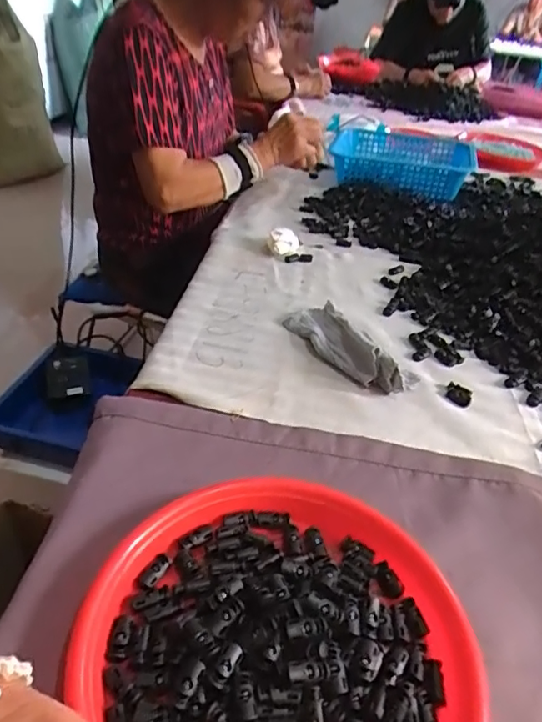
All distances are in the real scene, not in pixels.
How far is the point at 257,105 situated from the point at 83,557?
1565 millimetres

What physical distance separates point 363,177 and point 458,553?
2.839 feet

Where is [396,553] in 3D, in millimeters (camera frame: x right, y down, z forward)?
(99, 151, 423)

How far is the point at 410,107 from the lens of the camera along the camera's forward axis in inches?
71.78

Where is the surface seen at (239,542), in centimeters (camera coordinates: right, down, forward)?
(-2.4, 14.1, 41.6)

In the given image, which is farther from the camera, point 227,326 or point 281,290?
point 281,290

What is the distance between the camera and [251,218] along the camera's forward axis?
97.4 cm

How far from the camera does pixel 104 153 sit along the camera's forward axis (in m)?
0.869

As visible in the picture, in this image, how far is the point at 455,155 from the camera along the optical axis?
125.0 centimetres

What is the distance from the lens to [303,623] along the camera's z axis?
0.354m

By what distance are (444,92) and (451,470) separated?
1.774 m

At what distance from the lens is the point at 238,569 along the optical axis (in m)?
0.396

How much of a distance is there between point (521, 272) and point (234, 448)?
0.508 metres

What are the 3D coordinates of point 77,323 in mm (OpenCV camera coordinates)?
(-396, -78, 1099)

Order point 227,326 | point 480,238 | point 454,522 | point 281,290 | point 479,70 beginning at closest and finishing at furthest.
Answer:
point 454,522
point 227,326
point 281,290
point 480,238
point 479,70

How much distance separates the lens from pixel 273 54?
174.9cm

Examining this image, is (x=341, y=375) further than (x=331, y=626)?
Yes

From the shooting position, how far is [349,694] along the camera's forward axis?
0.334 m

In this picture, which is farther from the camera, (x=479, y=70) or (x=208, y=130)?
(x=479, y=70)

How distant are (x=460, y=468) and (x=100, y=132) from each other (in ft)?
2.305

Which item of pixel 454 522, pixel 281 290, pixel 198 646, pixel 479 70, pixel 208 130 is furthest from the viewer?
pixel 479 70

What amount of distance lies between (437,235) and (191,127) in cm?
46.3

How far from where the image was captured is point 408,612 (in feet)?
1.272
